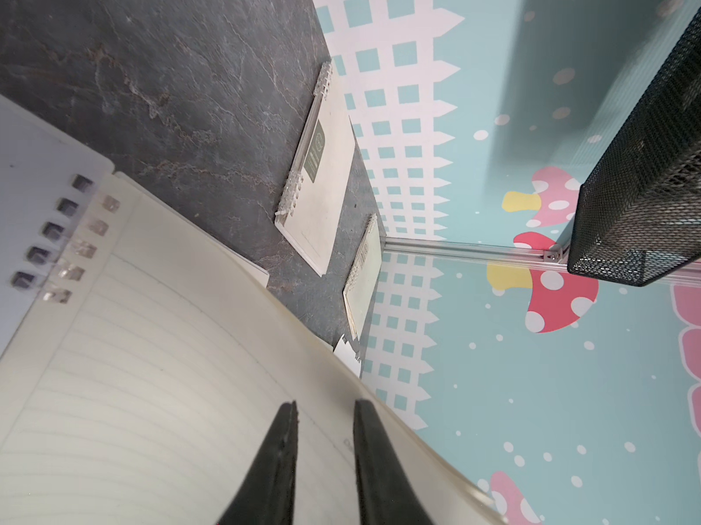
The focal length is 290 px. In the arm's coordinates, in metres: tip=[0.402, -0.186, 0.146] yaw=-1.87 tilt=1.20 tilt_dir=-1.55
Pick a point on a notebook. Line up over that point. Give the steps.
Notebook: at (315, 184)
Where the gripper would land: (74, 348)
Error right in the picture ≈ 0.245 m
Error up in the picture ≈ 0.085 m
Picture right, in the arm's axes = (cos(yaw), sin(yaw)) = (cos(-1.87), sin(-1.87)) = (-0.295, -0.956)
Picture up, in the arm's axes = (-sin(yaw), cos(yaw)) = (0.956, -0.295)
Move = error right × picture right + error up × picture up = 0.245 × (-0.295, -0.956) + 0.085 × (0.956, -0.295) = (0.009, -0.259) m
Target = tip + move = (0.402, -0.186) + (0.009, -0.259) = (0.411, -0.445) m
Length of the move = √(0.009² + (-0.259)²) = 0.259 m
Lined up before moving (within 0.02 m)? 0.259 ≥ 0.02, so no
